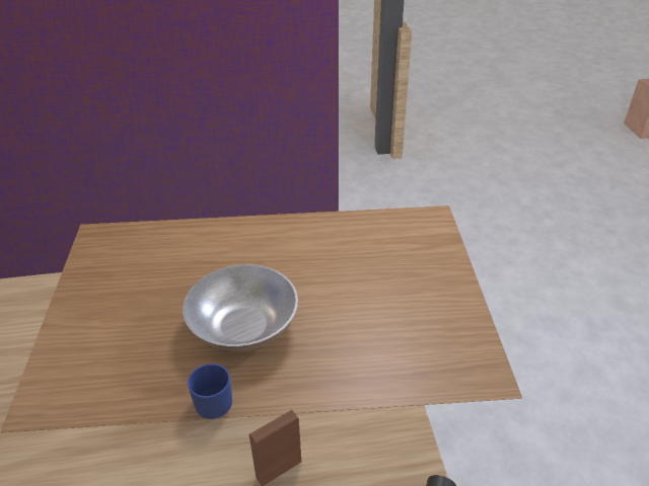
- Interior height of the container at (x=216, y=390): 4.1 centimetres
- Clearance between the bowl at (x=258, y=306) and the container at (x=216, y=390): 2.7 centimetres
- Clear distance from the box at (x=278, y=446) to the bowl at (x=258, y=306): 12.9 centimetres
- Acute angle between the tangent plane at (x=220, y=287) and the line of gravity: 35°
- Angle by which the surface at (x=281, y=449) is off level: 90°
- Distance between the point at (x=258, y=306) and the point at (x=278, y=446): 25.5 centimetres
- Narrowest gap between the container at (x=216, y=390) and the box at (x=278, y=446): 8.7 centimetres
